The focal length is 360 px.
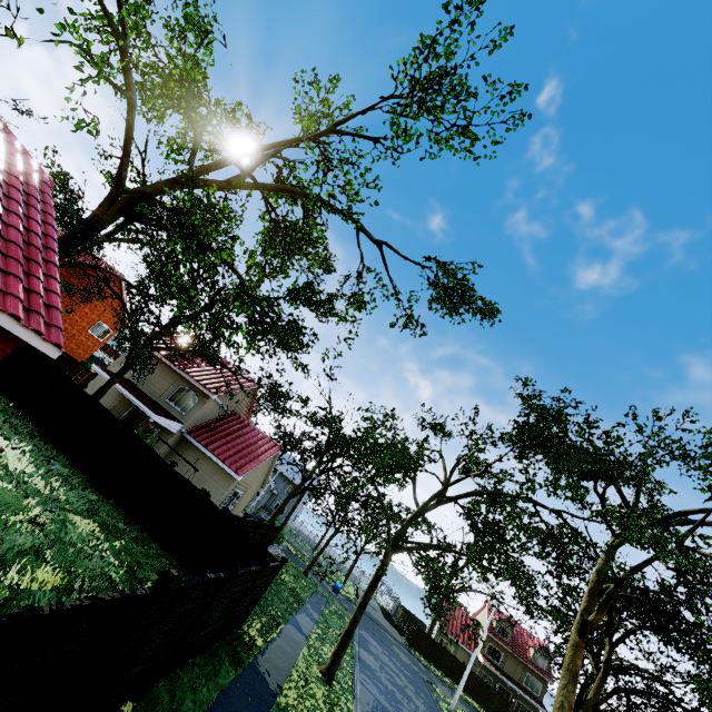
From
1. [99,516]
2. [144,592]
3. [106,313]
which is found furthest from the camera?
[106,313]

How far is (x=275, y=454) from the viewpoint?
27.0 metres

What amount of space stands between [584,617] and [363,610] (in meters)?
19.8

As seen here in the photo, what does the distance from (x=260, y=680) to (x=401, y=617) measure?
51917mm

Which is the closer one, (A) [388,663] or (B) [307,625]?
(B) [307,625]

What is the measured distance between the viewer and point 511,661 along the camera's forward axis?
143 ft

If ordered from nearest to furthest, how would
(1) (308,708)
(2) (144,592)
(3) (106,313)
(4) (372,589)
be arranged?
(2) (144,592)
(1) (308,708)
(4) (372,589)
(3) (106,313)

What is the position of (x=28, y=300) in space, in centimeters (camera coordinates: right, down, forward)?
(-684, -115, 744)

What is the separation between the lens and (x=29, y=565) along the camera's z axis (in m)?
7.39

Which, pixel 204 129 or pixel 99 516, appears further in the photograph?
pixel 204 129

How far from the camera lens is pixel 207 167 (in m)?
18.5

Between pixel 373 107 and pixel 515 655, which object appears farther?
pixel 515 655

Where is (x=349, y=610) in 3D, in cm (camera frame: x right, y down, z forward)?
(-58, 2401, 3362)

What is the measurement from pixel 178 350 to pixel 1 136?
421 inches

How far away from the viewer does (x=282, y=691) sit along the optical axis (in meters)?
10.8

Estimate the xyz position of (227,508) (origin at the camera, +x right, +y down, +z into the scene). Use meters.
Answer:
(-5.02, 5.98, 13.91)

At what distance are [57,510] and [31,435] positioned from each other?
563 centimetres

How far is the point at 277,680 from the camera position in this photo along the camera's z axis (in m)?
11.2

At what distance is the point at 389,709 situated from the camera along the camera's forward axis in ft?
55.2

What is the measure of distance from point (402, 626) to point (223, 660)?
49373 mm

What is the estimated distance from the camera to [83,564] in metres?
8.92

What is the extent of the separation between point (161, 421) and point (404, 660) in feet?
94.4

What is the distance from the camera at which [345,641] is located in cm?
1480
